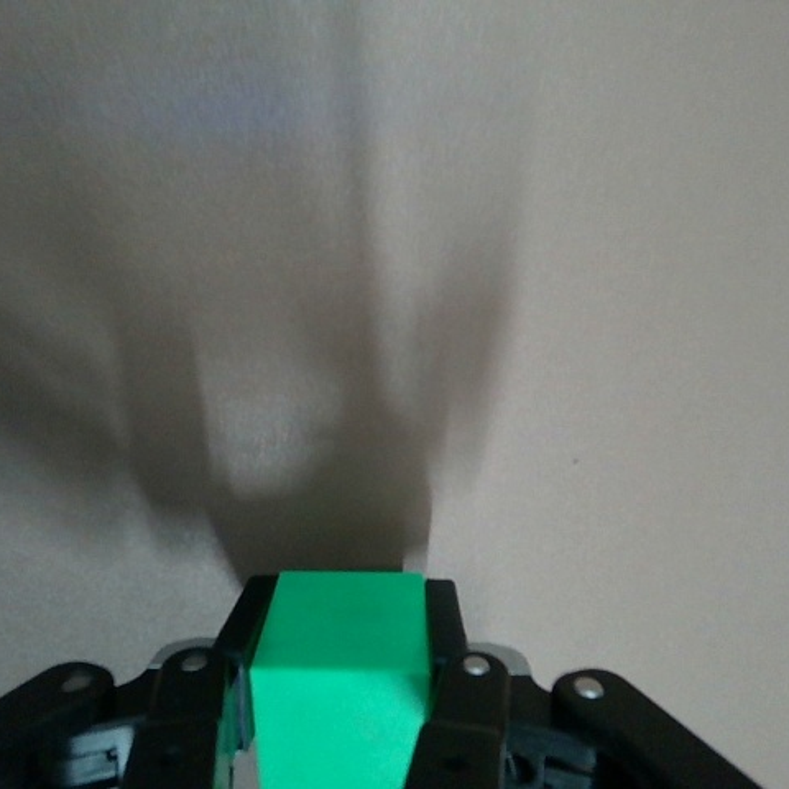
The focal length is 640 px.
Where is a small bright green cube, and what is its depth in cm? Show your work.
Location: (341, 669)
Edges: (252, 680), (429, 680)
Size in pixels = 429 − 252 = 177 px
Physical size ≈ 3.4 cm
Depth = focal length × physical size ÷ size in pixels = 640 × 3.4 ÷ 177 = 12.3 cm
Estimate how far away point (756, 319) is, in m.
0.161
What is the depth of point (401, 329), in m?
0.144
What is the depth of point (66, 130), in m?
0.116
